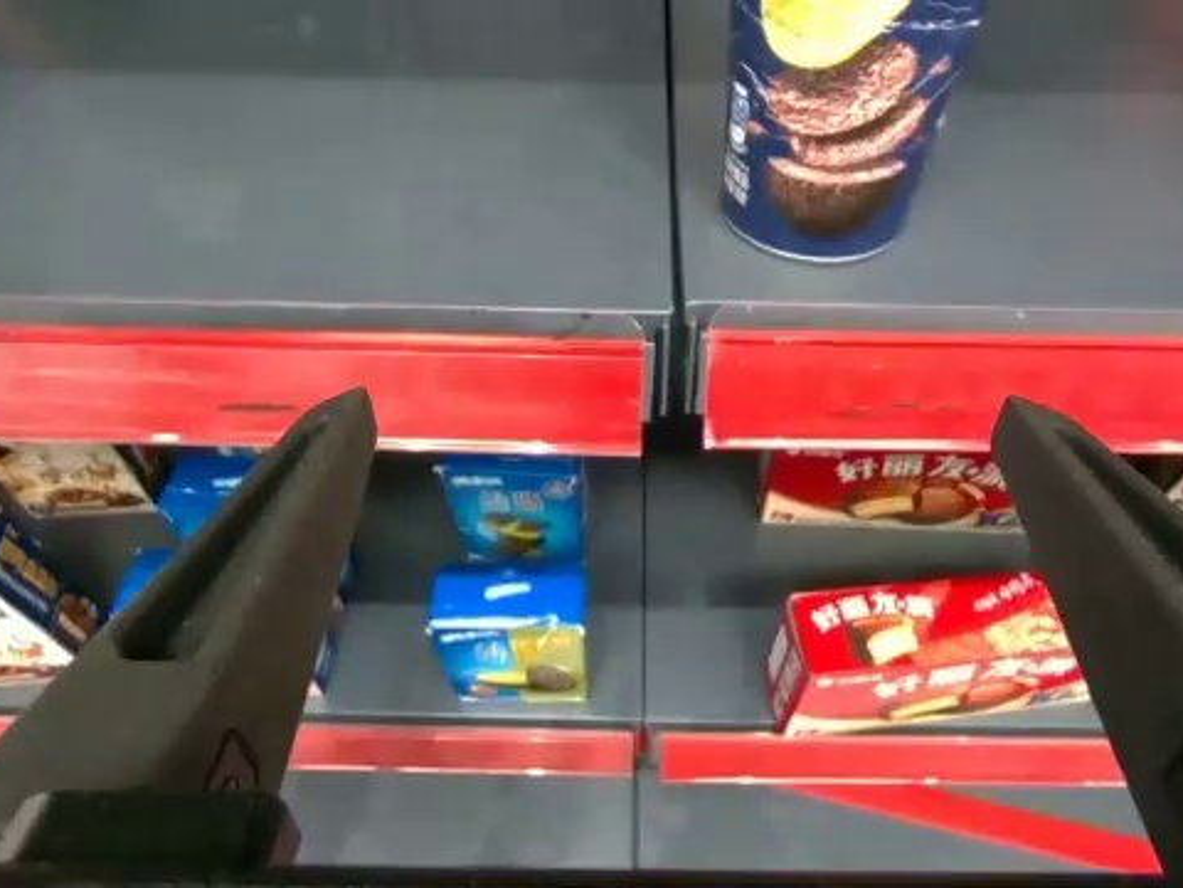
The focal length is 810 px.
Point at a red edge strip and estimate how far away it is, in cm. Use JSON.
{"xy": [62, 383], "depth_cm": 26.1}
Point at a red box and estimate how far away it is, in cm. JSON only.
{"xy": [900, 652], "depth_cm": 47.8}
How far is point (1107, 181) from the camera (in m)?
0.286
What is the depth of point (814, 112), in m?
0.224
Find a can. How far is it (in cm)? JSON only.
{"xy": [846, 65], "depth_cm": 21.4}
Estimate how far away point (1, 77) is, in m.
0.334
